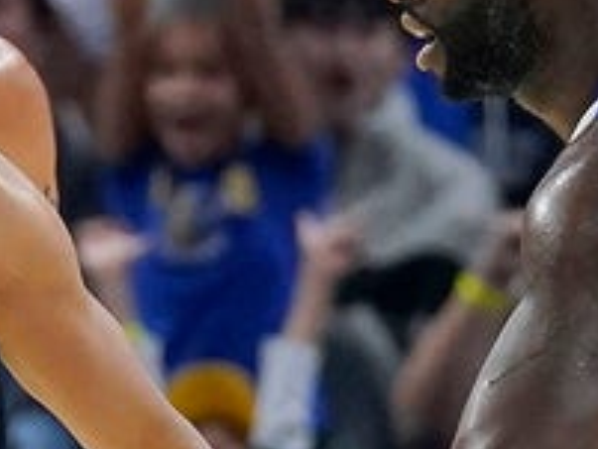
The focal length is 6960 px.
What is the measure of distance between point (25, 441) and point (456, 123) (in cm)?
216

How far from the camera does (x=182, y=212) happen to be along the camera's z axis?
2009cm

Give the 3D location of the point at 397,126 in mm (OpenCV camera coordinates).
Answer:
(283, -283, 20069)

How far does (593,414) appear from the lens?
8.98m

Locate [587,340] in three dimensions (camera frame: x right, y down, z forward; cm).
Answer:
(37, 15, 902)

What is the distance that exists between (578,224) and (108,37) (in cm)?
1300

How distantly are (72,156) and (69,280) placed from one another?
11.0 m

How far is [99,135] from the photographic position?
821 inches

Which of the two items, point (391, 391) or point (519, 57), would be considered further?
point (391, 391)

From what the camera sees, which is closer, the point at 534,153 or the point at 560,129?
the point at 560,129

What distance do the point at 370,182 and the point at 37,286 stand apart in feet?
34.5

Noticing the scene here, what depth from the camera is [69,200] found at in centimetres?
2037

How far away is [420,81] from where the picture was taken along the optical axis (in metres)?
21.1

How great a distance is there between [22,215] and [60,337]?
17 centimetres

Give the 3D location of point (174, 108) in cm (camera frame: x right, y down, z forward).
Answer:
(-36, -34, 2011)

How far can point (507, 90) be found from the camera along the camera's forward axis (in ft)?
32.8

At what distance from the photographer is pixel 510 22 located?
9943 millimetres

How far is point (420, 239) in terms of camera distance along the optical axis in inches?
775

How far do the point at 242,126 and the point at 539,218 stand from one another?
10.9 metres

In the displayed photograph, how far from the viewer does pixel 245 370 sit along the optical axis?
19.5m

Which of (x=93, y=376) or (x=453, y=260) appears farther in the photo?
(x=453, y=260)
